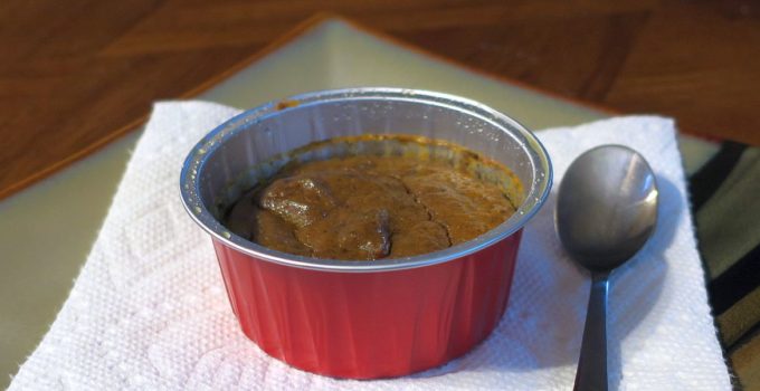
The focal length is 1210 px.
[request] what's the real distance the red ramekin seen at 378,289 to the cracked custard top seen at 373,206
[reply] 3.3cm.
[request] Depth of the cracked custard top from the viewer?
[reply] 28.6cm.
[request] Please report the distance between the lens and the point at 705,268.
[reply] 30.5cm.
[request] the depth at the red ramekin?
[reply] 25.9cm.
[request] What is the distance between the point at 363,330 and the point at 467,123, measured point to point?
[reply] 7.0cm.
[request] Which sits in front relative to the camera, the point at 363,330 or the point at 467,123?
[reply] The point at 363,330.
